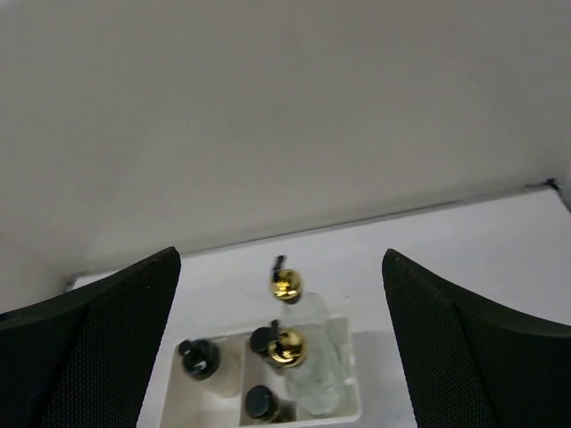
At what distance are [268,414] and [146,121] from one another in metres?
0.468

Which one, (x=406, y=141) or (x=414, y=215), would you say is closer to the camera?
(x=406, y=141)

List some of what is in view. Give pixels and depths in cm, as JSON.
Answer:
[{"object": "bottles", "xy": [286, 349], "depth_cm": 33.0}]

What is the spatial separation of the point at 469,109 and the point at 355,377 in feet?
1.438

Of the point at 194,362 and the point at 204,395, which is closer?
the point at 194,362

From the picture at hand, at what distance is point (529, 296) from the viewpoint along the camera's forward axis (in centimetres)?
54.1

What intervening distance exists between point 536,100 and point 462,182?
0.188 m

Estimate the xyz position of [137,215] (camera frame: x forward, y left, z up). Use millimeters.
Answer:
(741, 330, -8)

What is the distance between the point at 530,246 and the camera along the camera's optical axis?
1.942 ft

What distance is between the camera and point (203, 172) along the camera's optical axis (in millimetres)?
648

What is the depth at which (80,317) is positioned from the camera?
0.082 meters

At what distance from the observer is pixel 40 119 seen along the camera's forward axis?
1.815 feet

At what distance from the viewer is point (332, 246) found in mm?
718

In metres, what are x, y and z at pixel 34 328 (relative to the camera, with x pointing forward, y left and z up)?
(0.068, 0.051, -0.023)

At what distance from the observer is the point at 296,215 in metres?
0.745

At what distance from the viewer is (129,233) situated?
0.789m

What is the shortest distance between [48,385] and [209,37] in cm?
47.5
